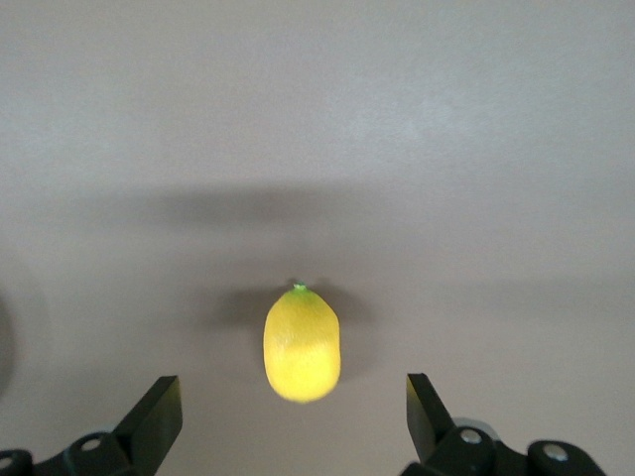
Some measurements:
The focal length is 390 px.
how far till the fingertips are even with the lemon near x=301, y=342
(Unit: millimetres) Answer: 102
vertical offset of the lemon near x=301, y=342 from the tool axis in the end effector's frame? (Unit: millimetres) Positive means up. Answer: -24
